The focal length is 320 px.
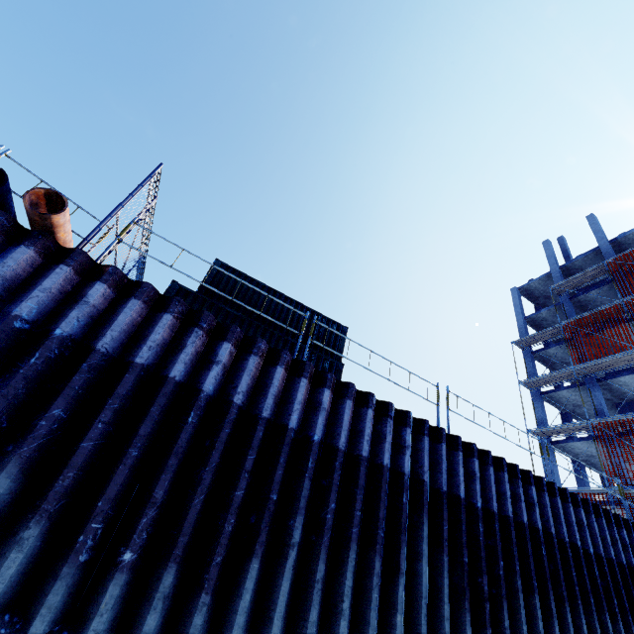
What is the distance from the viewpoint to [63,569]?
327cm

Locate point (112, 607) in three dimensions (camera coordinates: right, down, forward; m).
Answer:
(-2.15, 3.06, 3.33)

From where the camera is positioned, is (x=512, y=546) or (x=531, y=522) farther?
(x=531, y=522)

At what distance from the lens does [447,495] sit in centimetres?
638

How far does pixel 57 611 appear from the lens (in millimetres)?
3156

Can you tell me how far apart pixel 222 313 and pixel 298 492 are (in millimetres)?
6115

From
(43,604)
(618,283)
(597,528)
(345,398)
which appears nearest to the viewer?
(43,604)

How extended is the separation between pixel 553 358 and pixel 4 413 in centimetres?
3215

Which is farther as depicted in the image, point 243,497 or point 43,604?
point 243,497

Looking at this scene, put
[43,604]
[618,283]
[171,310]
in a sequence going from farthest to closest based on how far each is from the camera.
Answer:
[618,283] > [171,310] > [43,604]

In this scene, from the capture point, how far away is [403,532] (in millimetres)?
5391

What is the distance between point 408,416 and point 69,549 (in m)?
5.57

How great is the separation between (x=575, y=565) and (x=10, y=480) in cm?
1085

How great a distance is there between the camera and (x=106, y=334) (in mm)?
4391

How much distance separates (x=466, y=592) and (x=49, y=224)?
8.88 meters

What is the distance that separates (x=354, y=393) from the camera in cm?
620

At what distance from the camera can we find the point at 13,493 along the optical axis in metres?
3.37

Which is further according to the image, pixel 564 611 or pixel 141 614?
pixel 564 611

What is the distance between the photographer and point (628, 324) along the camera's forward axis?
21.2m

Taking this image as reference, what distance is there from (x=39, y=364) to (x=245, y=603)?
3.88 m

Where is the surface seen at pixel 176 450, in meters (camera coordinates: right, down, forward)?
(-1.87, 1.78, 4.23)

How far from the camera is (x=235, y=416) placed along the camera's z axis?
481 cm

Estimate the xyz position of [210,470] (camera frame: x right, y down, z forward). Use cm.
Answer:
(-145, 209, 432)
